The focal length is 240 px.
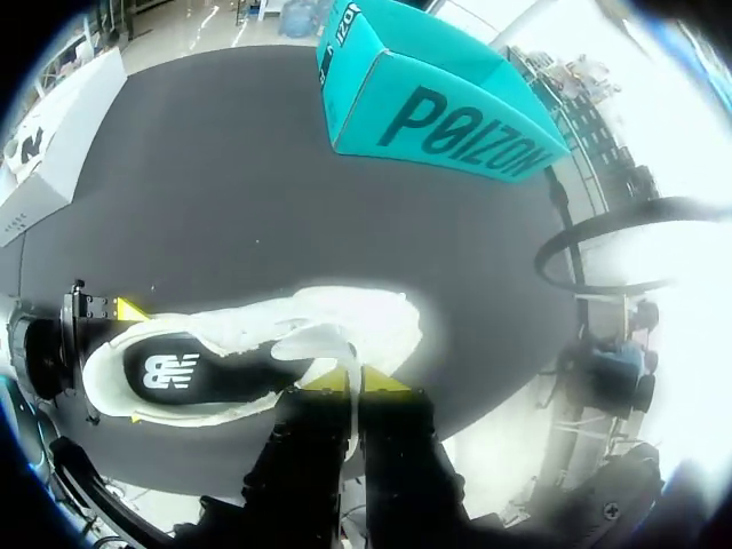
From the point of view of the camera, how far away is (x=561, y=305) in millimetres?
421

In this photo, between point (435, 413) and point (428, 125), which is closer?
point (428, 125)

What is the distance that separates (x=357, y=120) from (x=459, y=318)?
27.2cm

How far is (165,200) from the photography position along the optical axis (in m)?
0.198

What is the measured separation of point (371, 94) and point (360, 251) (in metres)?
0.168

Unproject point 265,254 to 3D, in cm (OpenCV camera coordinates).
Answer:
(-9.3, -2.3, 23.2)

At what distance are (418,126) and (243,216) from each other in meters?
0.220

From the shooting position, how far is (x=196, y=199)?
212mm

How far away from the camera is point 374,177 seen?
288 mm

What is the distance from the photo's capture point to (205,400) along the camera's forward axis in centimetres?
15.9

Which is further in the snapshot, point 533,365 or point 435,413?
point 533,365

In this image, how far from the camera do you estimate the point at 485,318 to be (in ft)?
1.041

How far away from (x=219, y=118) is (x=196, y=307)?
0.244 meters

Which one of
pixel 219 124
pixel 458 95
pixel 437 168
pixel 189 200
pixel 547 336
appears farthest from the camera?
pixel 547 336

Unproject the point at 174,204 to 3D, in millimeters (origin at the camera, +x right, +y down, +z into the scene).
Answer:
(-204, -81, 202)

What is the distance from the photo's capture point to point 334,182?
0.269 metres

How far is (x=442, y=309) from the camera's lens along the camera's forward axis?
0.957 feet

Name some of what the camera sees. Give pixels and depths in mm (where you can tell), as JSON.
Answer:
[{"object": "white tongue", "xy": [344, 350]}, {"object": "dark insole", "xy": [172, 373], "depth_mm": 147}]
